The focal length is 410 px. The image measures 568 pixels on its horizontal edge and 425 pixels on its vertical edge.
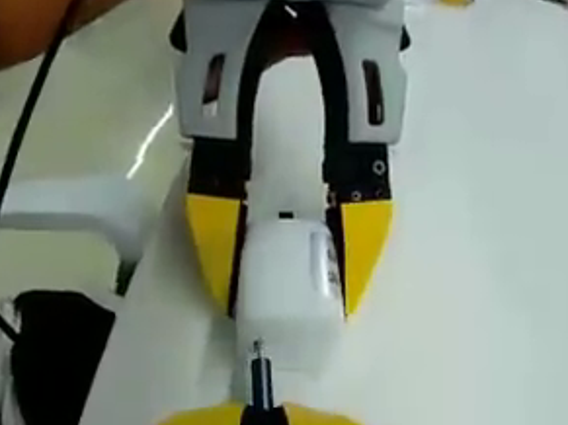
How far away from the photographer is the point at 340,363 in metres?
0.152

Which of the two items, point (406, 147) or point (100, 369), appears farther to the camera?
point (406, 147)

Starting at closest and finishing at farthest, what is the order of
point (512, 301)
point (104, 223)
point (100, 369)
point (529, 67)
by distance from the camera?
point (100, 369)
point (512, 301)
point (104, 223)
point (529, 67)

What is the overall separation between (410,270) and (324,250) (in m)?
0.062

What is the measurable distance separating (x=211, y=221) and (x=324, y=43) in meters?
0.087

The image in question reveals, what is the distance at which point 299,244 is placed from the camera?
0.151 meters

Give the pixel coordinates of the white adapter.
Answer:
(289,271)

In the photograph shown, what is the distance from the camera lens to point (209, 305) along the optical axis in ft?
0.565

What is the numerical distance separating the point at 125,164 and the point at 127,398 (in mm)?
1651

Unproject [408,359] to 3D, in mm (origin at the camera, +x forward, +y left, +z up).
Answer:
(153, -51, -58)

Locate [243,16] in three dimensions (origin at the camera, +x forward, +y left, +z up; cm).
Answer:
(14.8, 1.5, 7.7)

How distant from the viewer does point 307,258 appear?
5.78 inches

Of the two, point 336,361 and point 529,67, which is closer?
point 336,361

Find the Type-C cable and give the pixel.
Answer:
(258, 381)

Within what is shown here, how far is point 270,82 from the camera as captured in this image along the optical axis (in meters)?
0.360

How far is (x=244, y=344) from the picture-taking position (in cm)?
14.0

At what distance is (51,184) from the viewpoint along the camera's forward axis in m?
0.362

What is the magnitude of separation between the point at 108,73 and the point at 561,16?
2.561m

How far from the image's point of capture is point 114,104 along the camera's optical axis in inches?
82.41
